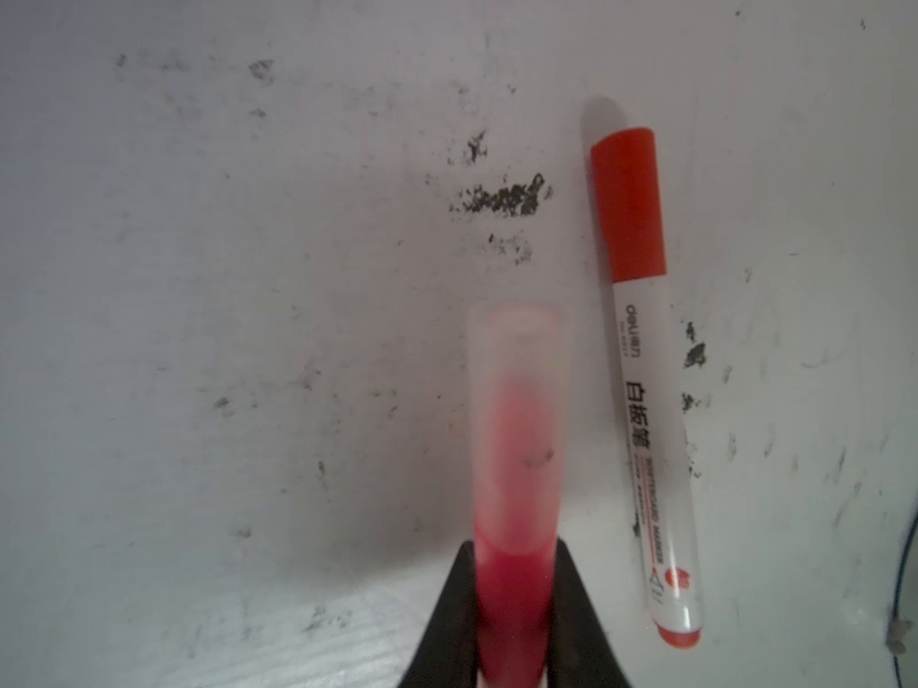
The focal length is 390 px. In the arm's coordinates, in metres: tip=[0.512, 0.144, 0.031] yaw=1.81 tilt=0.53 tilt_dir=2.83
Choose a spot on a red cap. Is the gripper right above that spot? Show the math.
Red cap: at (623, 156)
Going straight down, the gripper lands at: (508, 559)
Gap right in the picture ≈ 0.035 m
Gap up in the picture ≈ 0.097 m
Picture right, in the arm's axes = (cos(yaw), sin(yaw)) = (cos(1.81), sin(1.81)) = (-0.237, 0.972)
Picture up, in the arm's axes = (-sin(yaw), cos(yaw)) = (-0.972, -0.237)
Move = gap right · picture right + gap up · picture up = 0.035 · (-0.237, 0.972) + 0.097 · (-0.972, -0.237) = (-0.103, 0.011) m
Target = tip + move = (0.512, 0.144) + (-0.103, 0.011) = (0.409, 0.155) m
Length of the move = √((-0.103)² + 0.011²) = 0.104 m
Lined up (within 0.02 m)? 0.104 ≥ 0.02, so no
